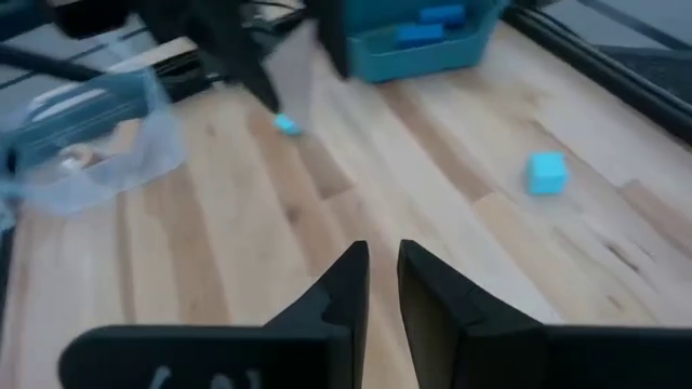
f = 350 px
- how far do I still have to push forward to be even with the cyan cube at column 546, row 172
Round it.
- Around 23 cm forward.
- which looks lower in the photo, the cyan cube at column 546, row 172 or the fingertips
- In the photo, the fingertips appear lower than the cyan cube at column 546, row 172.
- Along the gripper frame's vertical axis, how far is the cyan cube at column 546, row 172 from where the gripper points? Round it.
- You'd move 4 cm down.
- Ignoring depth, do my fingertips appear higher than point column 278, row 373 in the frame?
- Yes.
